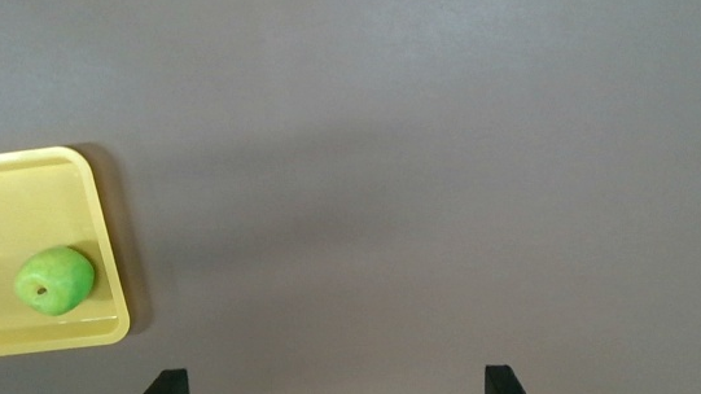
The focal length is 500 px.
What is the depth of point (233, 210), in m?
0.64
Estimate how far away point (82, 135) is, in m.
0.62
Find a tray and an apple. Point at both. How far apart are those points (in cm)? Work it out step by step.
Tray: pixel (17, 342), depth ≈ 66.2 cm
Apple: pixel (56, 279), depth ≈ 59.2 cm
Offset in the image plane ≈ 13.7 cm
Depth offset = 66.2 − 59.2 = 7.0 cm
Straight-line distance = √(offset in the image plane² + depth offset²) = √(13.7² + 7.0²) = 15.4 cm
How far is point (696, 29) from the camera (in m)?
0.57
